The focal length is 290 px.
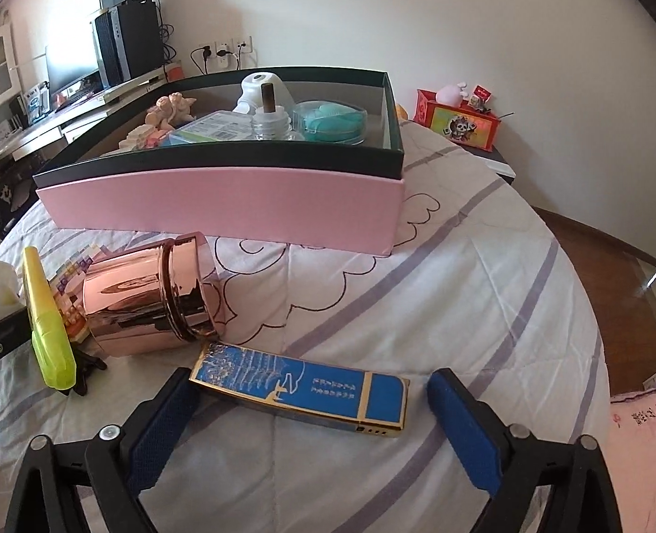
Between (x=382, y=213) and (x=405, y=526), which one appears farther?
(x=382, y=213)

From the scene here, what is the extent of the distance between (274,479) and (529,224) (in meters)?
0.229

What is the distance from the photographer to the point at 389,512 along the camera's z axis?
0.233 feet

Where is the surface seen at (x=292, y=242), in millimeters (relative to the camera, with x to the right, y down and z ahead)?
(-19, -13, 157)

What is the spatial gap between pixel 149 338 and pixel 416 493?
0.114 m

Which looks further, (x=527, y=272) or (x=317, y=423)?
(x=527, y=272)

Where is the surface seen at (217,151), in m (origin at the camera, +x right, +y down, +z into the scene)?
(-0.051, -0.055, 0.123)

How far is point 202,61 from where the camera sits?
101.2 centimetres

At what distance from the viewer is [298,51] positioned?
3.314ft

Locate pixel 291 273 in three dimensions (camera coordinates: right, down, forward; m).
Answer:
(-0.018, 0.003, 0.144)

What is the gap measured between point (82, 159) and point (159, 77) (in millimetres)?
1151

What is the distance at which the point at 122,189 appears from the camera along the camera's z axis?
142 millimetres

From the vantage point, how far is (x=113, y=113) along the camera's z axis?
215 millimetres

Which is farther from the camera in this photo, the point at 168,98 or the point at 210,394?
the point at 168,98

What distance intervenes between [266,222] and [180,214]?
5.4 cm

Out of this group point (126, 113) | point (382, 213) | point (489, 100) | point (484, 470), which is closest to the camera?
point (484, 470)

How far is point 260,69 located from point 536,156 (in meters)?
1.545

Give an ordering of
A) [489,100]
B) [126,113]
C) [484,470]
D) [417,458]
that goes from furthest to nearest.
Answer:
[489,100]
[126,113]
[417,458]
[484,470]

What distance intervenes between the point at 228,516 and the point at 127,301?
3.39 inches

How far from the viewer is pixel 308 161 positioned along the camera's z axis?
12.2 cm

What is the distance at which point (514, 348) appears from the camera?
11.4 cm

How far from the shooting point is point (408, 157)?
23.2cm

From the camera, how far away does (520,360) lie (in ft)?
0.360
